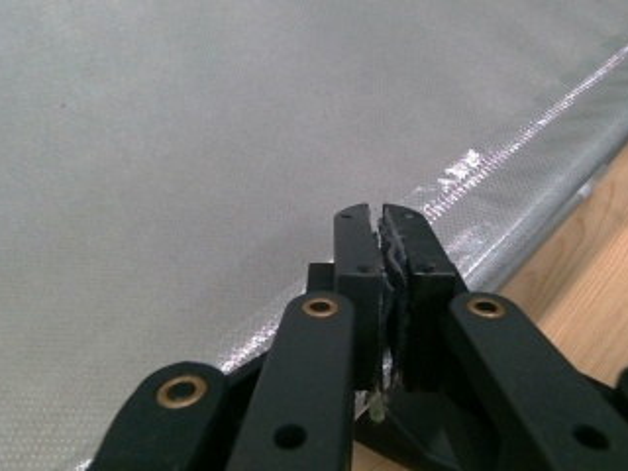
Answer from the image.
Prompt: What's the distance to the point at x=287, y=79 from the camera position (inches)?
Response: It's about 6.2 inches away.

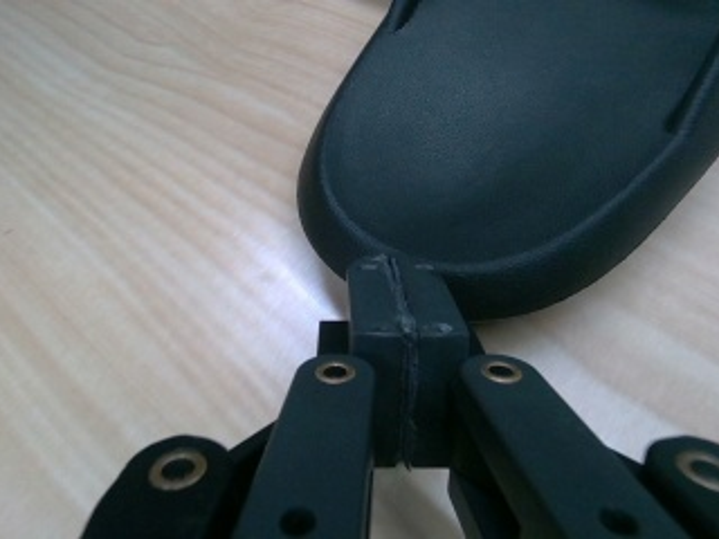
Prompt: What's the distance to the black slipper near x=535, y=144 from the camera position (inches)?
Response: It's about 4.0 inches away.

